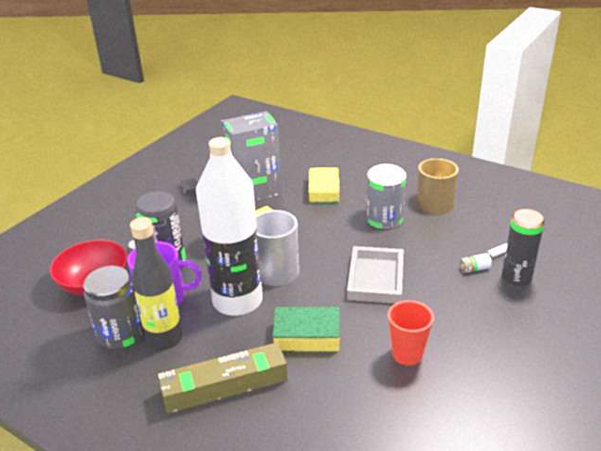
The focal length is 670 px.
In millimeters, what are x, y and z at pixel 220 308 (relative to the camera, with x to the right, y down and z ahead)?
(-138, 143, 1159)

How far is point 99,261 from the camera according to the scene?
1.27 m

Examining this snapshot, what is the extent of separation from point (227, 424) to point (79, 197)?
72.7cm

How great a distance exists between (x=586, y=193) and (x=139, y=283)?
3.138 feet

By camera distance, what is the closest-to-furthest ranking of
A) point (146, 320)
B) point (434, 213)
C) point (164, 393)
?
point (164, 393) < point (146, 320) < point (434, 213)

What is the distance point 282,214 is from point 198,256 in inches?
7.73

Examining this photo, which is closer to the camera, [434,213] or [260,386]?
[260,386]

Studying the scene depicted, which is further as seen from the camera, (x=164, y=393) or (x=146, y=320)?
(x=146, y=320)

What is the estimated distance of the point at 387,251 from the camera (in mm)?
1253

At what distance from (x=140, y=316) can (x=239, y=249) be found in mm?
203

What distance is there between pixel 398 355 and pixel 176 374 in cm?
34.1

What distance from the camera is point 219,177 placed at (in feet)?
3.34

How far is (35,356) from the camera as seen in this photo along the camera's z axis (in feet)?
3.58

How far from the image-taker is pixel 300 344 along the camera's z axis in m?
1.07

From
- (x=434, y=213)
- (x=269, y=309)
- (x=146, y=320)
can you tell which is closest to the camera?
(x=146, y=320)

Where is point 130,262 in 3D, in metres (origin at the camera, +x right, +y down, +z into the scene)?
(-0.291, 0.064, 1.153)

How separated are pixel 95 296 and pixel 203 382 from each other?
0.713ft

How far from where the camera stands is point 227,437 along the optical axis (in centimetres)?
95.1

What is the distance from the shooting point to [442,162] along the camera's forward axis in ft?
4.57

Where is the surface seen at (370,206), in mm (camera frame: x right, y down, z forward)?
(138, -38, 1332)

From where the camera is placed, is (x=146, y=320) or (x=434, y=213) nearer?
(x=146, y=320)

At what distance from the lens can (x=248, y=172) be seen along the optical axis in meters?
1.40

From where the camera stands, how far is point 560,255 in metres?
1.26
